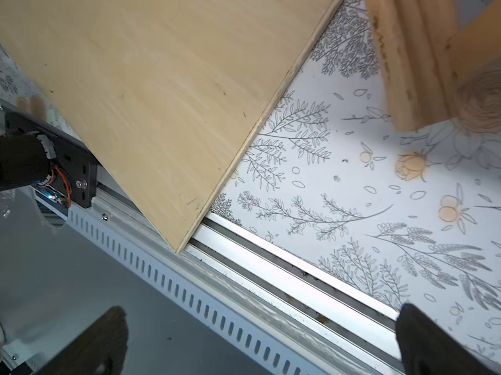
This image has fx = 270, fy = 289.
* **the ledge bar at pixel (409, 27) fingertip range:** 0.137m
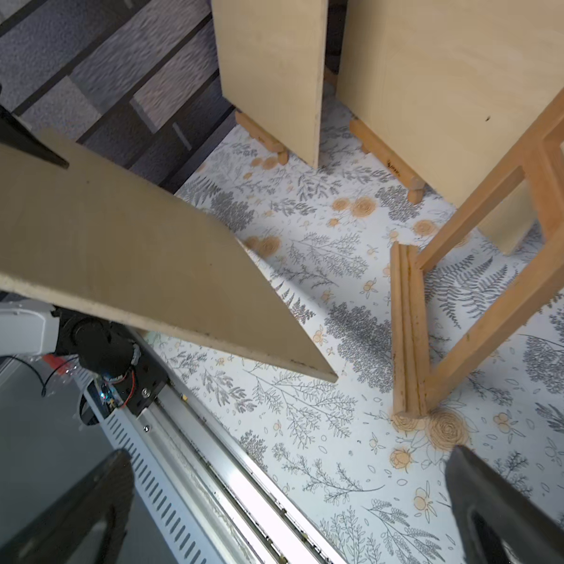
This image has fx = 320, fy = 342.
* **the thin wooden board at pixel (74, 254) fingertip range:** 0.178m
